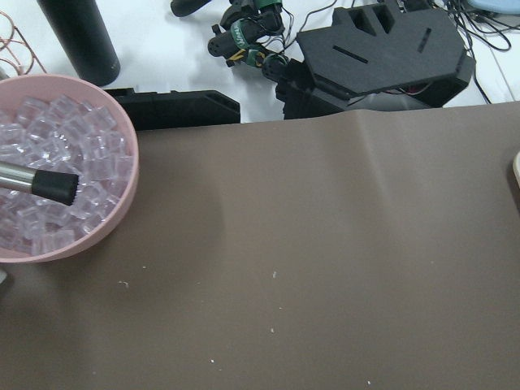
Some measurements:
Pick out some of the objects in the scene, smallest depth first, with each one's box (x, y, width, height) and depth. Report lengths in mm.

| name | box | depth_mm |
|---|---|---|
| clear plastic ice cube | [41, 229, 34, 24] | 368 |
| clear plastic ice cube | [0, 218, 18, 31] | 379 |
| clear plastic ice cube | [16, 206, 29, 34] | 379 |
| clear plastic ice cube | [80, 214, 22, 21] | 386 |
| clear plastic ice cube | [0, 124, 26, 21] | 387 |
| clear plastic ice cube | [68, 195, 30, 24] | 391 |
| clear plastic ice cube | [0, 110, 13, 14] | 396 |
| clear plastic ice cube | [39, 137, 32, 26] | 398 |
| clear plastic ice cube | [77, 181, 30, 25] | 398 |
| clear plastic ice cube | [115, 156, 19, 24] | 400 |
| clear plastic ice cube | [27, 118, 30, 23] | 402 |
| pink bowl | [0, 75, 138, 188] | 402 |
| clear plastic ice cube | [83, 157, 32, 24] | 403 |
| clear plastic ice cube | [81, 134, 29, 26] | 404 |
| clear plastic ice cube | [15, 97, 34, 30] | 406 |
| clear plastic ice cube | [84, 107, 33, 25] | 407 |
| clear plastic ice cube | [48, 95, 30, 27] | 410 |
| black cylinder | [38, 0, 82, 86] | 522 |
| copper wire rack | [0, 11, 46, 66] | 607 |

